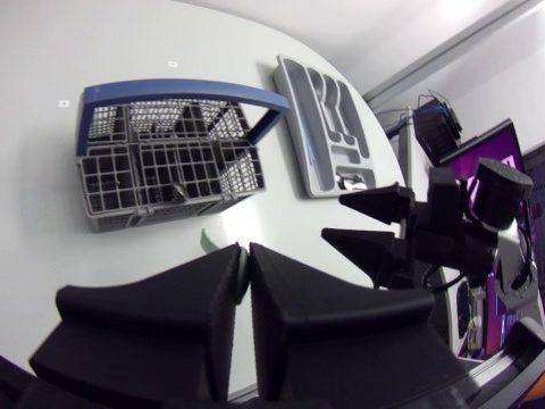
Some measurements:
What's the camera's distance to the spot at pixel x=142, y=57 in millimeters? Number only.
396
What's the distance to the spot at pixel x=274, y=145 from the camera position in millimeters? Number only.
534
How far is the spot at pixel x=453, y=77 from me, looking through this camera in millimeters? Number only.
1278
Estimate, in the real 3D scene, the distance from the spot at pixel x=274, y=145 to the spot at pixel x=142, y=57. Answer in millimeters. Number only.
332
What depth would a depth sensor at the camera report for the spot at pixel x=192, y=218 in millimeters? Number only.
384
Tell me if the spot at pixel x=242, y=391 is nearer to the camera than 760 millimeters.
Yes
